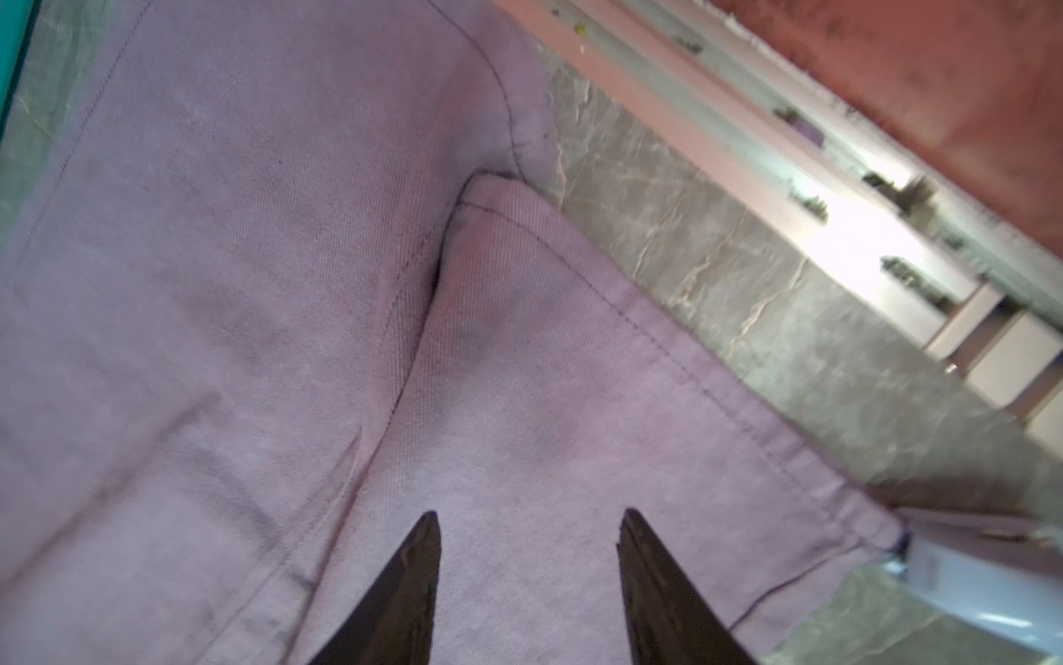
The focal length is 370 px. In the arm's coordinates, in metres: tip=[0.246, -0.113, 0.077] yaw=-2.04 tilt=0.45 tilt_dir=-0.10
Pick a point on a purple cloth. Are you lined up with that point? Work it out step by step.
Purple cloth: at (319, 338)
Spot straight below the gripper: (548, 441)
Offset right in the image ≈ -0.104 m
Offset up in the image ≈ 0.040 m
Image right, in the arm's axes = (cos(yaw), sin(yaw)) = (cos(-2.04), sin(-2.04)) = (-0.452, -0.892)
Image up, in the arm's axes = (-sin(yaw), cos(yaw)) = (0.892, -0.452)
Move = offset right × image right + offset up × image up = -0.104 × (-0.452, -0.892) + 0.040 × (0.892, -0.452) = (0.083, 0.075) m
Target = tip + move = (0.246, -0.113) + (0.083, 0.075) = (0.329, -0.038) m
Distance to move = √(0.083² + 0.075²) = 0.112 m
Lined up (within 0.02 m)? 0.112 ≥ 0.02, so no
